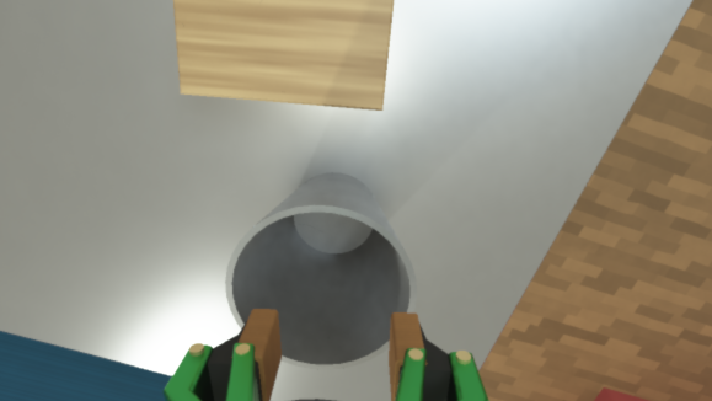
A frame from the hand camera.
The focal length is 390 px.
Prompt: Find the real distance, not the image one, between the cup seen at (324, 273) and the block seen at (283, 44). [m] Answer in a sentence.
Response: The segment joining the cup seen at (324, 273) and the block seen at (283, 44) has a length of 0.137 meters.

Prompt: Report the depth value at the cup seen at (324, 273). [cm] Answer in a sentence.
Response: The cup seen at (324, 273) lies at roughly 24.8 centimeters from the camera.

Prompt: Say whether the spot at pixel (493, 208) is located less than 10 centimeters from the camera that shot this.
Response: no

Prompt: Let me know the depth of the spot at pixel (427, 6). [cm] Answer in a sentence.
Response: The distance from the camera to the spot at pixel (427, 6) is 21.9 centimeters.

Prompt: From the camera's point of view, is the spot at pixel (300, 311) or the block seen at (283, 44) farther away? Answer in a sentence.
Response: Of the two, the block seen at (283, 44) and the spot at pixel (300, 311), the farther is the spot at pixel (300, 311).

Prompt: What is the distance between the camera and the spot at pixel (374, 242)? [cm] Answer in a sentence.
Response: The spot at pixel (374, 242) has a depth from the camera of 24.8 centimeters.

